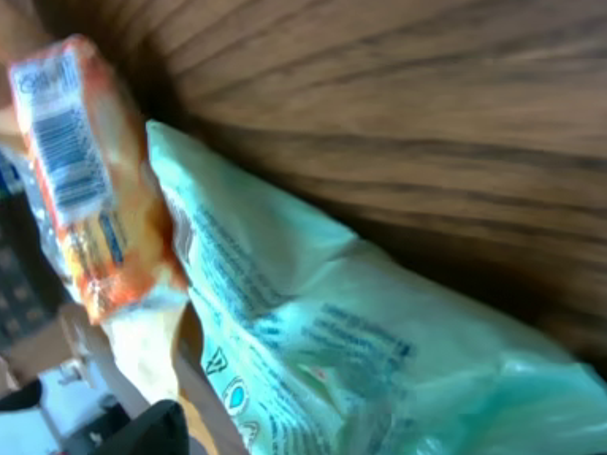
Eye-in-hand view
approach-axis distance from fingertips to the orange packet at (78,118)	6.1 cm
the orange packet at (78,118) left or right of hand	Left
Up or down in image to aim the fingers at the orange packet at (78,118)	Up
